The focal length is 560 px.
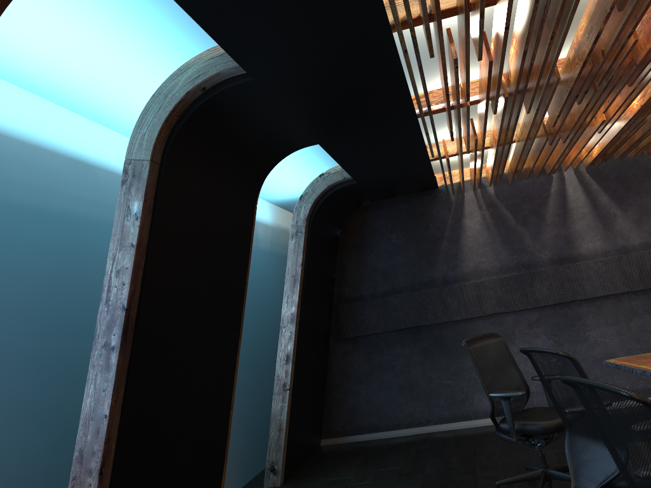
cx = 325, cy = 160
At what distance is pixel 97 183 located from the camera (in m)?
4.74

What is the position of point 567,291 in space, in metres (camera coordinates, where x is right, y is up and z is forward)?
(3.07, -1.67, 7.07)

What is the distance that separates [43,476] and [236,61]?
2874mm

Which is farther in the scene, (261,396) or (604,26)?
(261,396)

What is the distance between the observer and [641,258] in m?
6.95

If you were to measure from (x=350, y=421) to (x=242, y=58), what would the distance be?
592 centimetres

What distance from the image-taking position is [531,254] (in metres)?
7.29

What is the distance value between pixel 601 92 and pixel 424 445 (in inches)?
178

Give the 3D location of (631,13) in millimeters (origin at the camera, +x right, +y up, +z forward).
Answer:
(1704, 821, 3104)

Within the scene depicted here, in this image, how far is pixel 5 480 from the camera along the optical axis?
324 cm

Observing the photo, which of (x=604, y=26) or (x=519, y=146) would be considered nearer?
(x=604, y=26)

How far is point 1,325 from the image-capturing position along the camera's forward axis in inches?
136

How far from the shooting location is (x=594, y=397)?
2.02 meters

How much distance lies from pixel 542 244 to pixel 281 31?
5646 mm

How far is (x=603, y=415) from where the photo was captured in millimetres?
2026

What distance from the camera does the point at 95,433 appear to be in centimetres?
300

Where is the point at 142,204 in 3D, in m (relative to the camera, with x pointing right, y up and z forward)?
(-1.06, -0.26, 3.25)

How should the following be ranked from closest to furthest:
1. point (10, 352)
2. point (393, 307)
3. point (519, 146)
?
point (10, 352) → point (519, 146) → point (393, 307)

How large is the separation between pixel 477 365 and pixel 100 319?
9.99ft

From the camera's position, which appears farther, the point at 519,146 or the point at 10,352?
the point at 519,146

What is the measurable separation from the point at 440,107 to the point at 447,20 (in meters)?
0.77

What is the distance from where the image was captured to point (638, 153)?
7.06 meters

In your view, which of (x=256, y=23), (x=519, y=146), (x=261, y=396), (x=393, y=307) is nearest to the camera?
(x=256, y=23)
